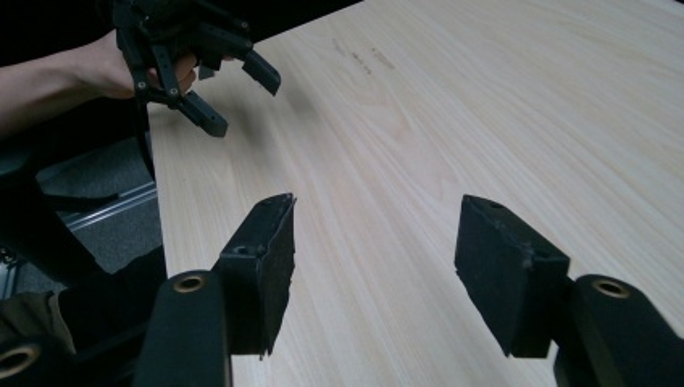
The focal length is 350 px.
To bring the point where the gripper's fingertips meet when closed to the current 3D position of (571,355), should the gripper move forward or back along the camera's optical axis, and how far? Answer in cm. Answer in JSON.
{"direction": "back", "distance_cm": 4.7}

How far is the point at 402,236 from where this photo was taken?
28.1 cm

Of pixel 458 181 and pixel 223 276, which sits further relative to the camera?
pixel 458 181

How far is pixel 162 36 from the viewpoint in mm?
287

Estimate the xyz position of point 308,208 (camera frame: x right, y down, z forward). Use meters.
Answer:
(-0.028, 0.013, 0.313)

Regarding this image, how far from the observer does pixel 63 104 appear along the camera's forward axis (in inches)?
14.43

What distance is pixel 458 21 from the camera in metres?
0.434

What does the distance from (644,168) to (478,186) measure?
5.05 inches

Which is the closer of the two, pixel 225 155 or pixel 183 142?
pixel 225 155

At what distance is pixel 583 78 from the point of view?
343mm

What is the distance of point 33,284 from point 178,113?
1.212 m

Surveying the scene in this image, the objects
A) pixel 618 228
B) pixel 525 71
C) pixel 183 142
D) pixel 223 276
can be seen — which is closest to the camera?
pixel 223 276

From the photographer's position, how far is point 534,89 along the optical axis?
34.7 centimetres

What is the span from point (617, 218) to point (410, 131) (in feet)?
0.591

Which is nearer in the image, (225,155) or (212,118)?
(212,118)

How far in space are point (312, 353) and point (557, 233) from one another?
0.200m

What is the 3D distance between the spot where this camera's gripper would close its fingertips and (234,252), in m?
0.052

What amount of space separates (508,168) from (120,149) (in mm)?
1556

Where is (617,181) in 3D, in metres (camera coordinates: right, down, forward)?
(0.219, -0.011, 0.275)

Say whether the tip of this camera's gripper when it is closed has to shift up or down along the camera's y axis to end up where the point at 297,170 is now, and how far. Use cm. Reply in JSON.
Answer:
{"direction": "up", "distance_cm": 3.2}

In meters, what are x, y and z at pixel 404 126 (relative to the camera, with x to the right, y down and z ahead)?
(0.063, -0.068, 0.349)

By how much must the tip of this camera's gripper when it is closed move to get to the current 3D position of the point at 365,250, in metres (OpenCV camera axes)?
(0.011, 0.036, 0.167)

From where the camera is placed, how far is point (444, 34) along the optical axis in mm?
424

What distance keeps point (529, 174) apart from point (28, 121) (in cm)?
50.4

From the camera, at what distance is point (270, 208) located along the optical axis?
0.297 ft

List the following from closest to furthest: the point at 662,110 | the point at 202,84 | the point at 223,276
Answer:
the point at 223,276
the point at 662,110
the point at 202,84

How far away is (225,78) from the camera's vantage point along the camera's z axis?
0.456 meters
